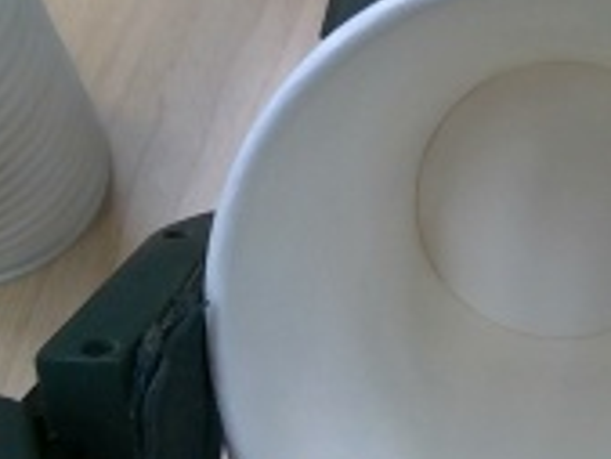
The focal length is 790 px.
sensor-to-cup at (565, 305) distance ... 145 mm
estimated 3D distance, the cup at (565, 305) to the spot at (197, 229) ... 80 mm
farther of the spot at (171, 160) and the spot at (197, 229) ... the spot at (171, 160)
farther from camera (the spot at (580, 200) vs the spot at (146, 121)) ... the spot at (146, 121)
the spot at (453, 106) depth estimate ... 134 mm
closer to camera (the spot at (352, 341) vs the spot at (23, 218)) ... the spot at (352, 341)
